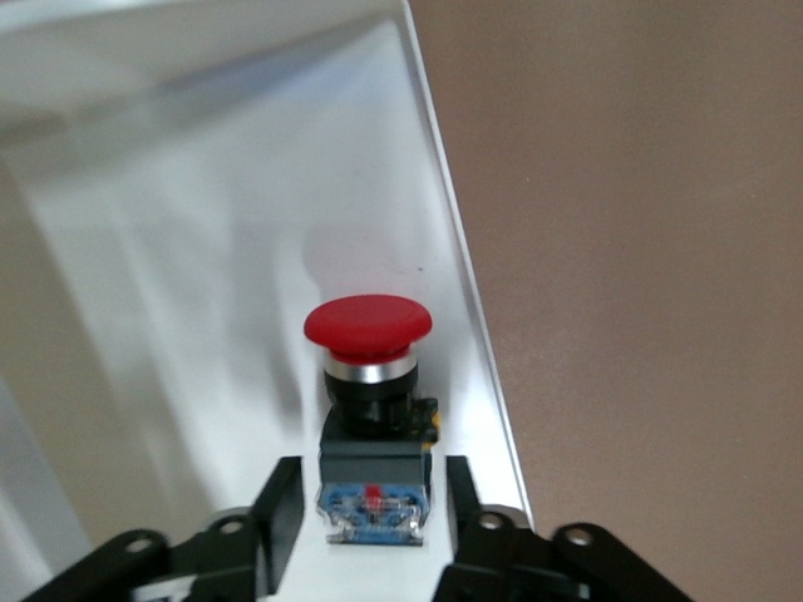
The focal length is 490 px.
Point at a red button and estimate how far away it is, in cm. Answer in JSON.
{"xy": [366, 329], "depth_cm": 13.9}
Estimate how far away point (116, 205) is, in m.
0.159
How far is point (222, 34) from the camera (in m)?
0.136
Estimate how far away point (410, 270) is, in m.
0.161
